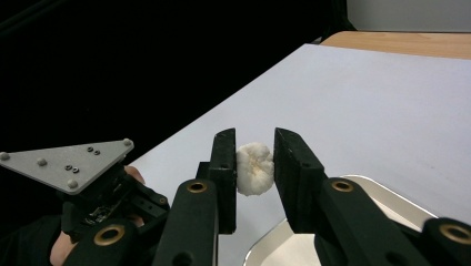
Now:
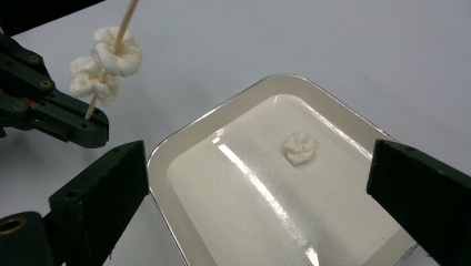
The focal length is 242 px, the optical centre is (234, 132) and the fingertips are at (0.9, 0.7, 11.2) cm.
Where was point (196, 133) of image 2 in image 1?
[275, 240]
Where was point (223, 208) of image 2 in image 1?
out of view
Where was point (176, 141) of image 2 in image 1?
[261, 247]
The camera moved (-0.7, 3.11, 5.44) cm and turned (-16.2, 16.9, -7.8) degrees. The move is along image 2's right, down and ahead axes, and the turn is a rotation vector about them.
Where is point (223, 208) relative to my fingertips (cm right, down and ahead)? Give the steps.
In image 1: out of view, so can't triangulate
Estimated depth ~ 16.5 cm
Right of the camera = (x - centre x) * depth / focal length = (223 - 234) * 16.5 / 242 = -0.8 cm
Down from the camera = (y - centre y) * depth / focal length = (208 - 132) * 16.5 / 242 = 5.2 cm
Offset = (right, down, depth) - fingertips = (-0.8, 5.2, 16.5) - (0.9, 0.7, 11.2) = (-1.7, 4.5, 5.3) cm
Would closing now pinch that exact spot? no
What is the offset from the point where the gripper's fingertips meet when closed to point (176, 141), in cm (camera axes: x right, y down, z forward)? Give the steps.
In image 1: (261, 247)
Lens distortion: small
With the camera's turn undone = (261, 247) rotated by (16.2, -16.9, 7.8) degrees = (179, 170)
Shift in y = 170 - 141 = 29 px
Pixels from centre = 170 - 132 = 38 px
Depth = (focal length * move down - pixels from centre * move ahead) / shift = (242 * 3.11 - 38 * 5.44) / 29 = (752.62 - 206.72) / 29 = 545.9 / 29 = 18.8 cm
Right of the camera = (x - centre x) * depth / focal length = (176 - 234) * 18.8 / 242 = -4.5 cm
Down from the camera = (y - centre y) * depth / focal length = (141 - 132) * 18.8 / 242 = 0.7 cm
Offset = (right, down, depth) - fingertips = (-4.5, 0.7, 18.8) - (0.9, 0.7, 11.2) = (-5.4, 0.0, 7.6) cm
Would closing now pinch that exact spot? no
